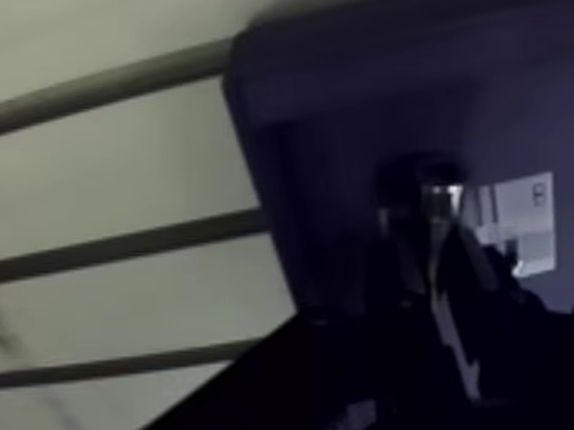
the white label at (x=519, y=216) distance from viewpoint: 6.9 inches
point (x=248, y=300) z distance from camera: 8.0 inches
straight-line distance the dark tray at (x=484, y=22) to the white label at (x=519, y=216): 2.8 inches
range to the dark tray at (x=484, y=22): 4.8 inches
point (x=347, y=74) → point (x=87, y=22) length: 2.8 inches
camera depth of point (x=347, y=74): 5.0 inches
